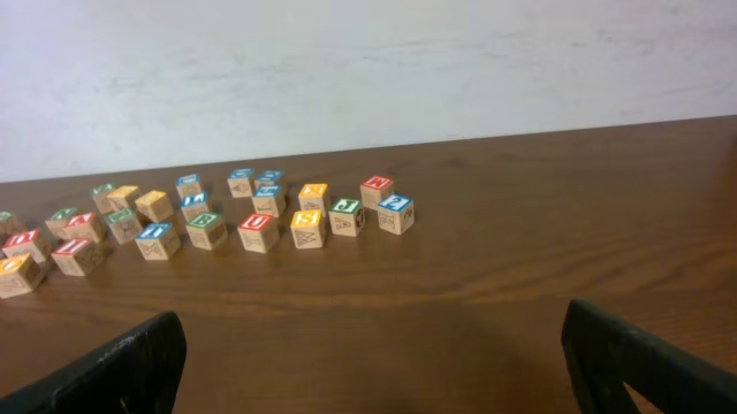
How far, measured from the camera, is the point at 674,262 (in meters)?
0.328

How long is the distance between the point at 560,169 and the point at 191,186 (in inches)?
19.59

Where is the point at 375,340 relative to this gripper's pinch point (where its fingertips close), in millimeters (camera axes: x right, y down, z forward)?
(9, 72, 199)

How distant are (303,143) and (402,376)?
44.2cm

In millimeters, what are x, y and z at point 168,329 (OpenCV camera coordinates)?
(-46, 29, 87)

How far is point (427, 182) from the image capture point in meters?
0.502

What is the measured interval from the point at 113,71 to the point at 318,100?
31.6 centimetres

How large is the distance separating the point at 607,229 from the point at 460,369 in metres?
0.231

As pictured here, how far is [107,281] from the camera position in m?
0.394

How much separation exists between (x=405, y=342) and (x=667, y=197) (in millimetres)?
351

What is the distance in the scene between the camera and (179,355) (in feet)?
0.299

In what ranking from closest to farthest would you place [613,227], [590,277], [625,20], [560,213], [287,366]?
[287,366], [590,277], [613,227], [560,213], [625,20]

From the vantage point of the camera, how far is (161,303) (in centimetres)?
35.7

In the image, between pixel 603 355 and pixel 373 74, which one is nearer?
pixel 603 355

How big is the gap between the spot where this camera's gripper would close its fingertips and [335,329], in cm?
22.3

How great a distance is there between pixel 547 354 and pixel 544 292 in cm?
6.4

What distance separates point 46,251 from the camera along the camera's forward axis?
0.442 metres

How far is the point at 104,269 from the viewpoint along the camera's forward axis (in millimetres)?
412

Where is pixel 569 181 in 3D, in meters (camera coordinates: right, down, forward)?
(0.257, -0.030, 0.466)

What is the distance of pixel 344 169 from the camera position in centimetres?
56.1

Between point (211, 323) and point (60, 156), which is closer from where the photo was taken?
point (211, 323)

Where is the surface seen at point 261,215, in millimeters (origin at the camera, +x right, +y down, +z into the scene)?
(-114, 11, 414)

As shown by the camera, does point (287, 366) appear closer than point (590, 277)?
Yes

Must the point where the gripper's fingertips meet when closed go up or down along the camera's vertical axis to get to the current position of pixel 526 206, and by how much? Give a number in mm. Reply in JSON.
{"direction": "up", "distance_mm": 34}

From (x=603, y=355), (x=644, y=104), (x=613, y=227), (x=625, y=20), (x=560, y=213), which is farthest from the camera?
(x=644, y=104)

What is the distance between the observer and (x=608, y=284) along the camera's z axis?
316 millimetres

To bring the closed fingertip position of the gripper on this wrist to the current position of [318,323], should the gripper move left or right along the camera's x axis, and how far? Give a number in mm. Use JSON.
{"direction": "left", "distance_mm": 39}
